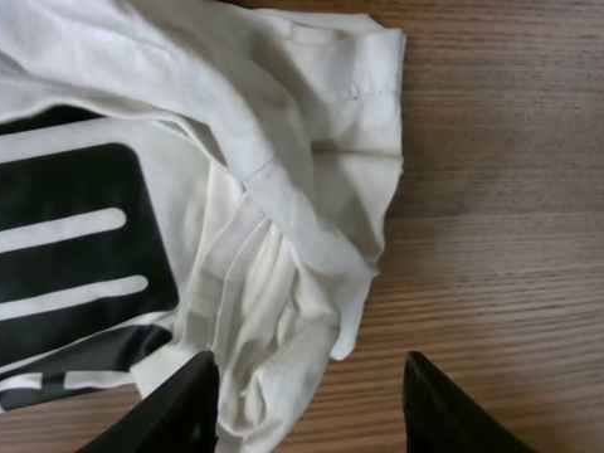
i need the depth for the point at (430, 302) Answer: About 23.7 centimetres.
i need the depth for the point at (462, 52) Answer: About 18.1 centimetres.
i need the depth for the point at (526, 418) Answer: About 28.8 centimetres.
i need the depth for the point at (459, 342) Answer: About 25.2 centimetres.
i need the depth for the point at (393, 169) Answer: About 18.6 centimetres.
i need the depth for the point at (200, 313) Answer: About 19.9 centimetres.
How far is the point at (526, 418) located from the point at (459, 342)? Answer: I'd say 9.9 centimetres.
